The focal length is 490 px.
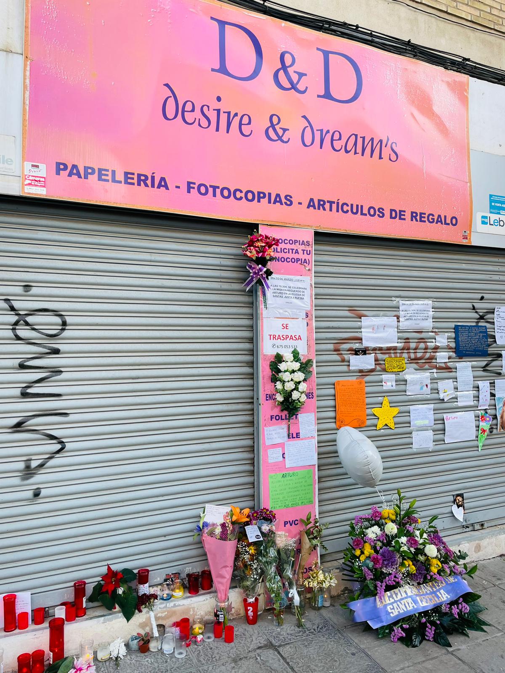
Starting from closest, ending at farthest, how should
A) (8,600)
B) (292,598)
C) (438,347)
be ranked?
(8,600)
(292,598)
(438,347)

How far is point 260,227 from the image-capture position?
14.3 feet

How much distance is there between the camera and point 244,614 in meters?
4.14

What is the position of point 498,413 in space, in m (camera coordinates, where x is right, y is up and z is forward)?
(2.95, -0.92, 5.82)

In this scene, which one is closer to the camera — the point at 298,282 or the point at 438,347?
the point at 298,282

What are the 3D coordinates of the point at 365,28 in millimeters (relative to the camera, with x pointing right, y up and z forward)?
(1177, 3195, 5047)

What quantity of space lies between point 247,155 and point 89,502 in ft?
10.4

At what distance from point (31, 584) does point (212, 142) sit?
148 inches

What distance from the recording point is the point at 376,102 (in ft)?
16.4

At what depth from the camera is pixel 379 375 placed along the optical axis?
506cm

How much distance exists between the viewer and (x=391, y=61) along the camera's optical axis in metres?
5.08

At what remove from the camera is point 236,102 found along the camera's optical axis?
14.0ft

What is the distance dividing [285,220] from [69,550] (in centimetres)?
326

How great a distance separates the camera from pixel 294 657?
3.61 meters

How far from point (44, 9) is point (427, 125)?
12.5 feet

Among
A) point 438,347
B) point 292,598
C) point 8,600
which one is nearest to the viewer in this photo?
point 8,600

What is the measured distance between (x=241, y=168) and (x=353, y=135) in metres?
1.35

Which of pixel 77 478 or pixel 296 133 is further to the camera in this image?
pixel 296 133

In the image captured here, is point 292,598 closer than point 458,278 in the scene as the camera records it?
Yes

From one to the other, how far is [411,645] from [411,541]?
0.76 m

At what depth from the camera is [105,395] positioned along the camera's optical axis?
387 centimetres

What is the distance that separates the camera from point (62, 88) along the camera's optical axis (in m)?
3.59

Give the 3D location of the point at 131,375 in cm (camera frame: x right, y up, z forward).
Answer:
(-99, -32, 396)
